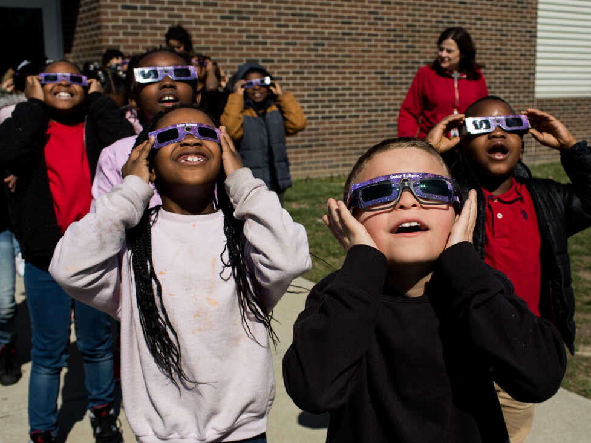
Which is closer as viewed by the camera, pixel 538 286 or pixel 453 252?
pixel 453 252

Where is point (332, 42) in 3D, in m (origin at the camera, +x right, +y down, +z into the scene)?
(0.63, -3.05, 10.46)

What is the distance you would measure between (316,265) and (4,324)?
328 centimetres

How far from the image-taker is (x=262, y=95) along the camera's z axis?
517cm

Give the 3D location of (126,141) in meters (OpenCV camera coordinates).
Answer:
(-0.80, -0.38, 2.91)

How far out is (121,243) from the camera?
2.16 metres

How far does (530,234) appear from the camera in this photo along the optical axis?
2.81 metres

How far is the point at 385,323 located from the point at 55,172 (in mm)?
2304

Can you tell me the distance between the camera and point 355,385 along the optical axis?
165 centimetres

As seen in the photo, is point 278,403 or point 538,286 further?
point 278,403

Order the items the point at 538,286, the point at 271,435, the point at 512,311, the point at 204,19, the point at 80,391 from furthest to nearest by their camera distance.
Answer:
the point at 204,19
the point at 80,391
the point at 271,435
the point at 538,286
the point at 512,311

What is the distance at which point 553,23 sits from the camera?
13271 millimetres

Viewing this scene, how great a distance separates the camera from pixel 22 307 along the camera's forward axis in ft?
19.3

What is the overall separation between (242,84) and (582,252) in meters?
4.54

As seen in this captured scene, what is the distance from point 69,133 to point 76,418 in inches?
68.9

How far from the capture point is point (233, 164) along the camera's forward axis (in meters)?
2.33

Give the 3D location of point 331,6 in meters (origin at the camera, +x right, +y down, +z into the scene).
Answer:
(0.60, -3.60, 10.33)

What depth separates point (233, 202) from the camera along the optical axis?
2.24m

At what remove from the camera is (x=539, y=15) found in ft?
42.6

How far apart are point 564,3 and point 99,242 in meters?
13.8

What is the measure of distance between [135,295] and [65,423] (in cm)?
197

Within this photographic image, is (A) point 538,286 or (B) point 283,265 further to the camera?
(A) point 538,286

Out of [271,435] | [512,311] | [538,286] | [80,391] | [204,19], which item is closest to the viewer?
[512,311]
